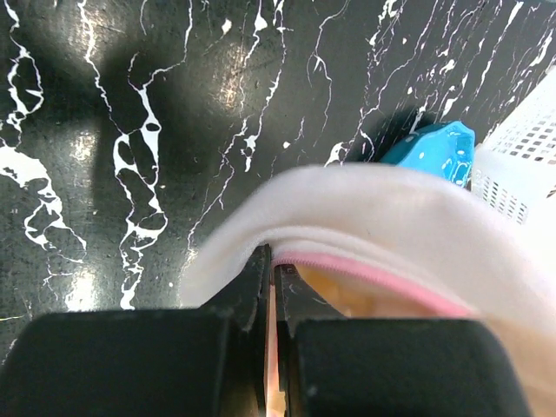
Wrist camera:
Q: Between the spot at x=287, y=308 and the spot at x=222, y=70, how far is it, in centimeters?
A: 14.9 centimeters
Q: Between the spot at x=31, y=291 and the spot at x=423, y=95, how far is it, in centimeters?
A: 33.8 centimeters
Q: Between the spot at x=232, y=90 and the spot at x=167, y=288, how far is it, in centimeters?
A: 14.8 centimeters
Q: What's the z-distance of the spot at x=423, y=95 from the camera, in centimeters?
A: 31.4 centimeters
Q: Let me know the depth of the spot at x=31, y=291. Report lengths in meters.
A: 0.188 meters
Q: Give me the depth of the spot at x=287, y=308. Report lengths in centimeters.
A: 8.4 centimeters
